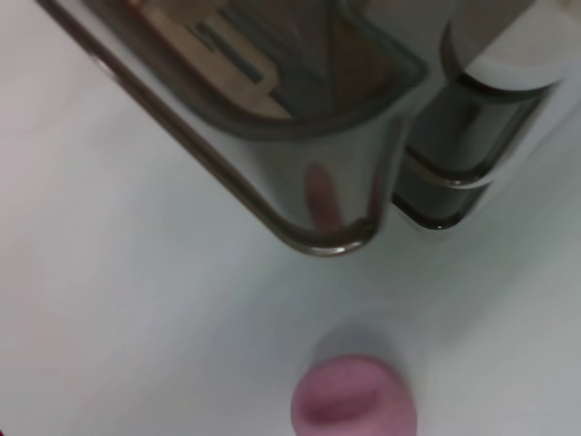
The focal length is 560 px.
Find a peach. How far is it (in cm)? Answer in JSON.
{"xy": [354, 403], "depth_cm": 29.6}
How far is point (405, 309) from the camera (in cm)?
33.2
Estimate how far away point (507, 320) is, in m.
0.323
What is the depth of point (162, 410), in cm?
34.1
